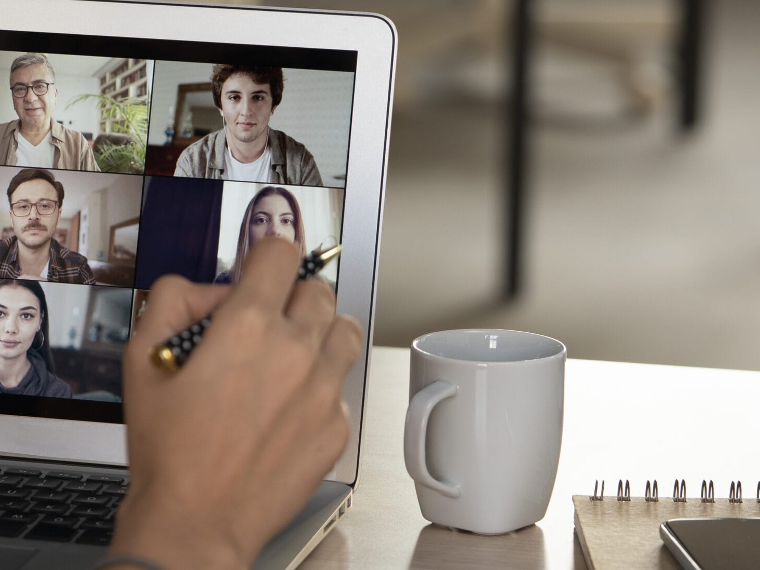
- What's farther from the viewpoint: the black and gold pen at (x=198, y=329) or the laptop keyboard at (x=5, y=499)? Tell me briefly.
- That would be the laptop keyboard.
- In this image, is the white mug at (x=485, y=426) narrower than 0.2 ft?
- no
- Work out how far the laptop at (x=46, y=234) is from the camera's viewpoint. Tell me briefly.
- Its depth is about 4.4 ft.
